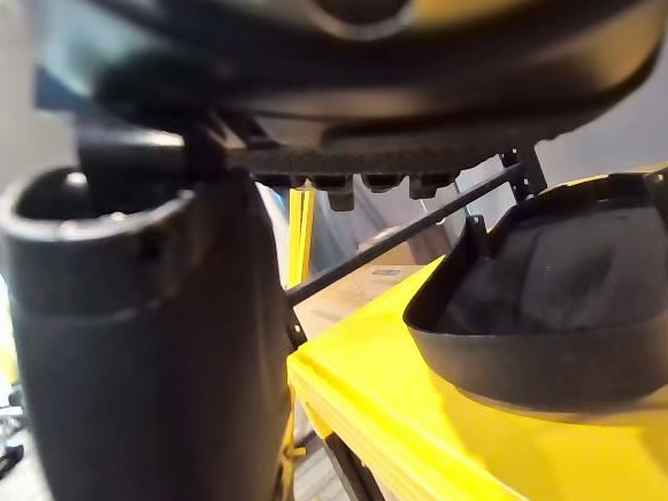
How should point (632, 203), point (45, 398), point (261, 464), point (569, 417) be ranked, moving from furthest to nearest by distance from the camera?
point (632, 203), point (569, 417), point (261, 464), point (45, 398)

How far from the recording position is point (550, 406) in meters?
0.141

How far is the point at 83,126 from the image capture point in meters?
0.051

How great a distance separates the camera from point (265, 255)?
6.3cm

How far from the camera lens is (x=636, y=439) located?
4.89 inches

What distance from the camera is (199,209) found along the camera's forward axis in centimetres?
4.9

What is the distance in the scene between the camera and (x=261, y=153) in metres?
0.066

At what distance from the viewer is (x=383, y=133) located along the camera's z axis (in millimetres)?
61

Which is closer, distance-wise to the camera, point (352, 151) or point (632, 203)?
point (352, 151)

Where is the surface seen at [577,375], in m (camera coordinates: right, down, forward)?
(0.097, 0.050, 0.133)

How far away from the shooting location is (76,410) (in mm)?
43

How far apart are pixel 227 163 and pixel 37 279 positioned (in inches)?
1.28

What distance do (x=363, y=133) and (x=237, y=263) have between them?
3.1 cm

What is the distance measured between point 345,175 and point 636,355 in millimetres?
134

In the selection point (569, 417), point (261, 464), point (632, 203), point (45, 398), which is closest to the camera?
point (45, 398)

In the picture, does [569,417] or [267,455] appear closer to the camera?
[267,455]

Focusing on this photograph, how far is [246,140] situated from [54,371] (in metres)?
0.043

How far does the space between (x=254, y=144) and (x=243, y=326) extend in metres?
0.032

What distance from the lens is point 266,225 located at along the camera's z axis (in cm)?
6.4

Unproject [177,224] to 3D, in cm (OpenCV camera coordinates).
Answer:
(-2.1, -0.3, 4.6)

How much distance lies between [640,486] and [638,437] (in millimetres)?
22

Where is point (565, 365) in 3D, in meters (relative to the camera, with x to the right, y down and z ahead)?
(0.092, 0.046, 0.133)
